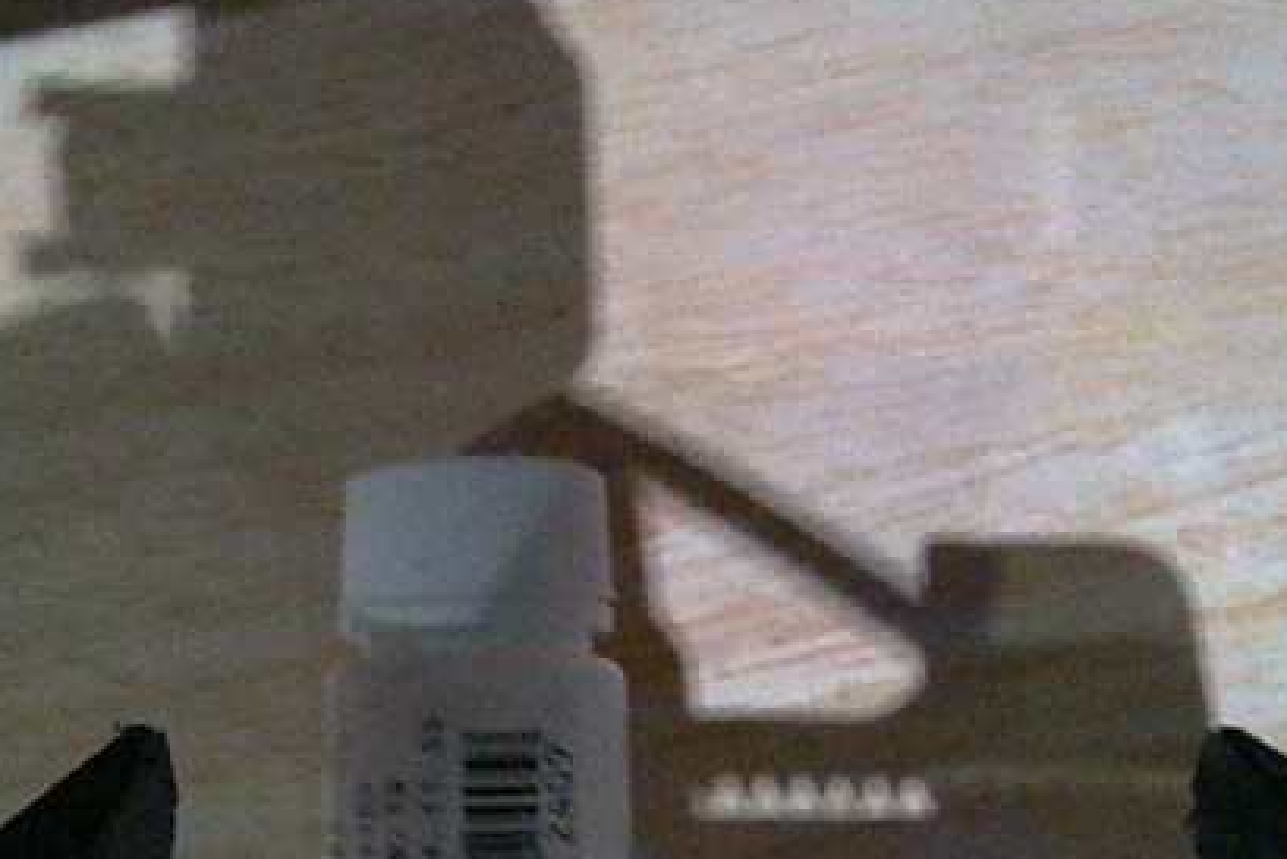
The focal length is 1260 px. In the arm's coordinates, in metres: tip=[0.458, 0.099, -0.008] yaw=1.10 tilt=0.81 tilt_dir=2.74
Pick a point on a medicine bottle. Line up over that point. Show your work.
Medicine bottle: at (479, 715)
Spot straight below the gripper: (668, 797)
Offset right in the image ~ -0.017 m
Offset up in the image ~ 0.006 m
Image right, in the arm's axes = (cos(yaw), sin(yaw)) = (cos(1.10), sin(1.10)) = (0.454, 0.891)
Image up, in the arm's axes = (-sin(yaw), cos(yaw)) = (-0.891, 0.454)
Move = offset right * image right + offset up * image up = -0.017 * (0.454, 0.891) + 0.006 * (-0.891, 0.454) = (-0.013, -0.012) m
Goal = tip + move = (0.458, 0.099) + (-0.013, -0.012) = (0.445, 0.087) m
Length of the move = sqrt((-0.013)**2 + (-0.012)**2) = 0.018 m
Lined up before the move (within 0.02 m)? 0.018 < 0.02, so yes
